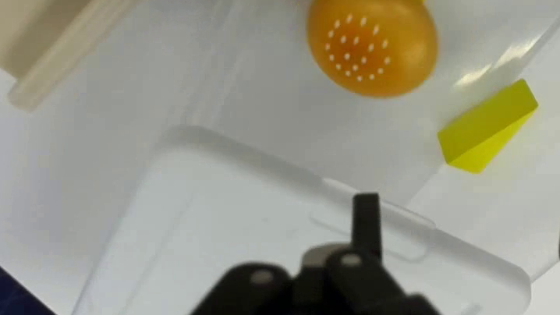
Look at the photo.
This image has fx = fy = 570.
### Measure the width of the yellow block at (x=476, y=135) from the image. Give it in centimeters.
3.0 cm.

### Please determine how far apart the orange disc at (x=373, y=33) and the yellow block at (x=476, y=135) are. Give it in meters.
0.110 m.

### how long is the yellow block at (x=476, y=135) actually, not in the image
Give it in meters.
0.068 m.

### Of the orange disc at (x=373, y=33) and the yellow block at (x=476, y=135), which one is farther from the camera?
The yellow block.

